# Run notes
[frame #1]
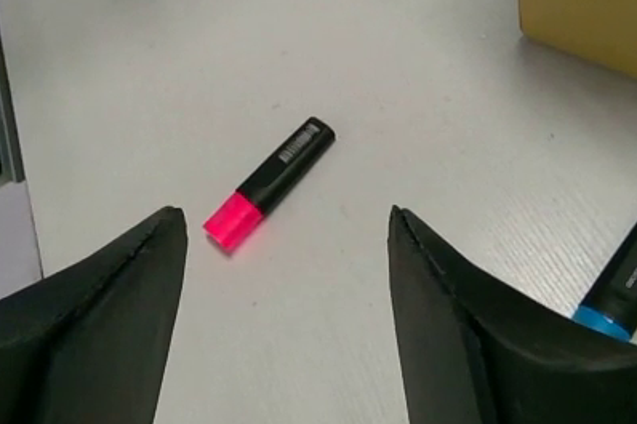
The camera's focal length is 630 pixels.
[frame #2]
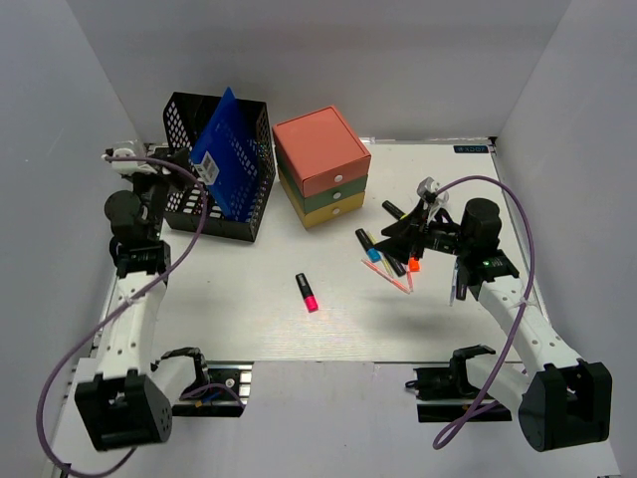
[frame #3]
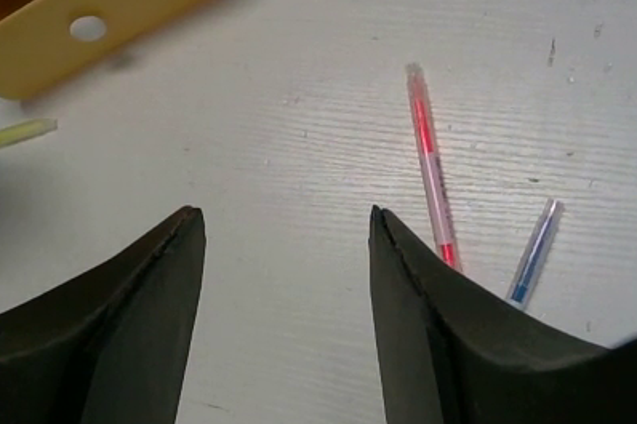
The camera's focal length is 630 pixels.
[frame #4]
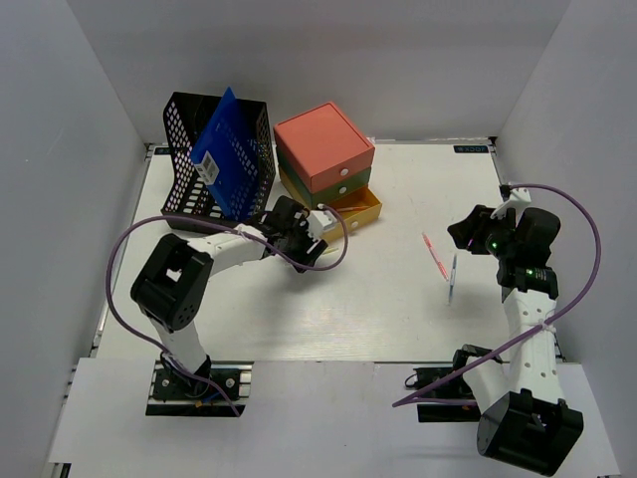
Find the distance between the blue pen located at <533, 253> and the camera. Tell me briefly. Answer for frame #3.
About 30.4 centimetres.
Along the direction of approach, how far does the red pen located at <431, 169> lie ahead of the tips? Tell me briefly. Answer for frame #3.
Close to 12.0 centimetres.
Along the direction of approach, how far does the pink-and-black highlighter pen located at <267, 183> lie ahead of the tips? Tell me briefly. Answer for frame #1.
About 15.9 centimetres.
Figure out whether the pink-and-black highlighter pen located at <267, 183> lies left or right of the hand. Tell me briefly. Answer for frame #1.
Left, as far as I can tell.
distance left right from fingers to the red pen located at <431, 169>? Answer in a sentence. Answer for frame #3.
It's 6.7 centimetres to the right.
